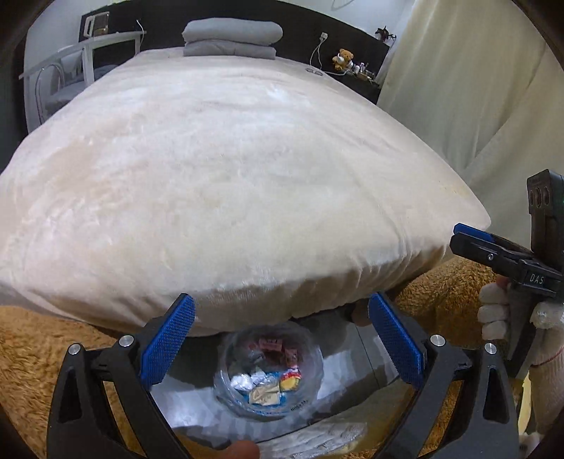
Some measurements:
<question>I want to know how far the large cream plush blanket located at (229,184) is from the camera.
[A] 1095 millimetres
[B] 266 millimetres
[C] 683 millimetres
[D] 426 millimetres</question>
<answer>B</answer>
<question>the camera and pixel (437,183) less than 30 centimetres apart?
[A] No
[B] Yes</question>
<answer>A</answer>
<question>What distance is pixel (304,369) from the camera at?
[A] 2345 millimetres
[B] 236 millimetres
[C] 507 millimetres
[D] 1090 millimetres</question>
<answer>C</answer>
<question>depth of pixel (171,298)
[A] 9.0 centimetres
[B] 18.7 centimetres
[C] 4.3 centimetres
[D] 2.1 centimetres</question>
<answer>B</answer>
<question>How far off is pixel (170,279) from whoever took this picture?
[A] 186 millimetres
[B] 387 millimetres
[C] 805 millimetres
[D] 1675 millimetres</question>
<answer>A</answer>
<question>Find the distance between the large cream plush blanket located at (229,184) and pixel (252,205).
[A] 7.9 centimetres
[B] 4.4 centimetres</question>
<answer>B</answer>
